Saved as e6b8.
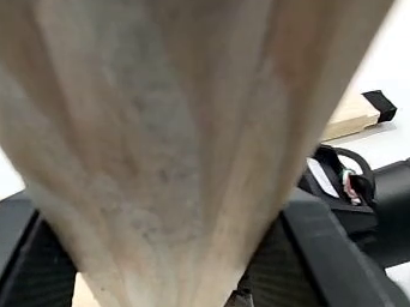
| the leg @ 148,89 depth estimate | 44 mm |
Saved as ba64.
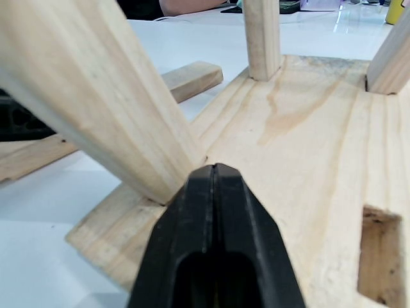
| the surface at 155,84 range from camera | 78 mm |
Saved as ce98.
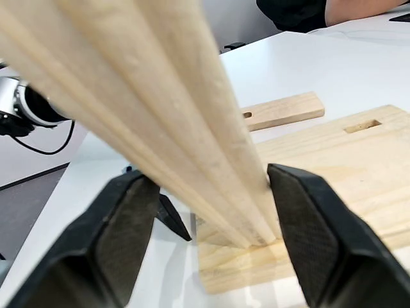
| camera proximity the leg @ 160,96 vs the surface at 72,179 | the leg @ 160,96 |
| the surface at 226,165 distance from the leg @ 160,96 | 38 mm |
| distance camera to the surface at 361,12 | 615 mm |
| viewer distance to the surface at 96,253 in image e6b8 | 69 mm |
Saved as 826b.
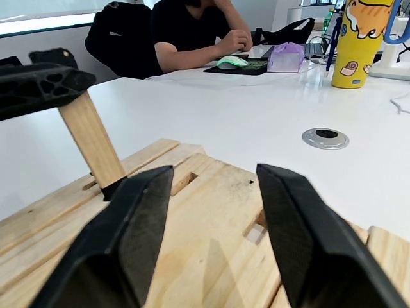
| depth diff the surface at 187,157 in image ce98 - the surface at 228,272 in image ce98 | -62 mm |
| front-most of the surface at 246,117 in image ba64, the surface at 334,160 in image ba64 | the surface at 334,160 in image ba64 |
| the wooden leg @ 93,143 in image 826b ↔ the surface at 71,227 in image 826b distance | 71 mm |
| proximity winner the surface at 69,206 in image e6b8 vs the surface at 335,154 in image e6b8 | the surface at 69,206 in image e6b8 |
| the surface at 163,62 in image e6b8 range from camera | 42 mm |
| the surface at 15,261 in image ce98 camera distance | 211 mm |
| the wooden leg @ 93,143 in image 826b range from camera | 167 mm |
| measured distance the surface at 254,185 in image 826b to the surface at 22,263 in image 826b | 187 mm |
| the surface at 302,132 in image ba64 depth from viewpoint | 120 mm |
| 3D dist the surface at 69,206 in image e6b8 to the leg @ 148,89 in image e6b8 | 27 mm |
